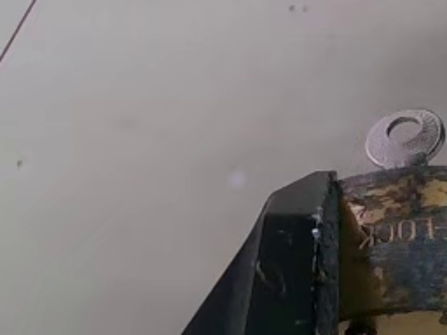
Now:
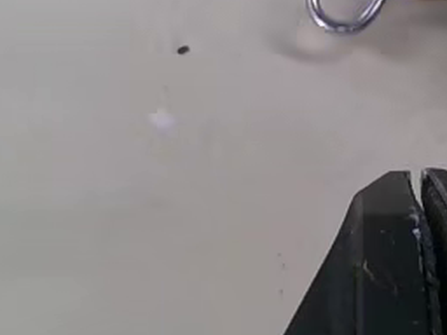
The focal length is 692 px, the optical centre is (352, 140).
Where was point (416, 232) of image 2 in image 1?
on the gripper
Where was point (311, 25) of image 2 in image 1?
out of view
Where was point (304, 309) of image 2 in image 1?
on the gripper
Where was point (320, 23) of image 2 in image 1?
out of view
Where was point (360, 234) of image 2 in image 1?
on the gripper
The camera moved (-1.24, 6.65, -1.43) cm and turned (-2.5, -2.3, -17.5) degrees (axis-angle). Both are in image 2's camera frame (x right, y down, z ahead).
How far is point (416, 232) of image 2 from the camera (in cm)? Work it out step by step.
In image 1: it moves with the camera, so can't triangulate
Estimated depth ≈ 7.6 cm
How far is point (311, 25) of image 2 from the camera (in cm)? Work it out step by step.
In image 1: out of view, so can't triangulate
Estimated depth ≈ 18.7 cm
